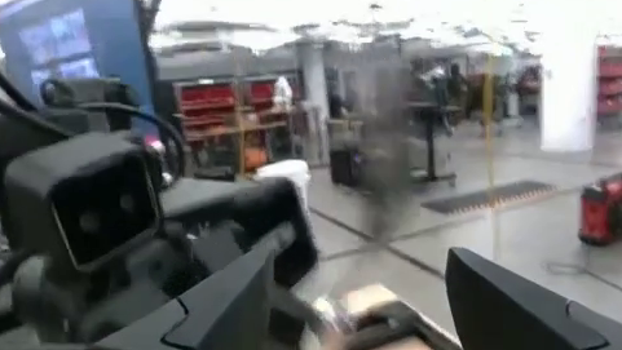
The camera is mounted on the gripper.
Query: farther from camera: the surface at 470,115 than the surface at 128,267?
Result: Yes
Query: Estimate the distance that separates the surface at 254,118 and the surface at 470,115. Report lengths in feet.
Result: About 9.4ft
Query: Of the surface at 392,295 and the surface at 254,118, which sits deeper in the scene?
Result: The surface at 254,118
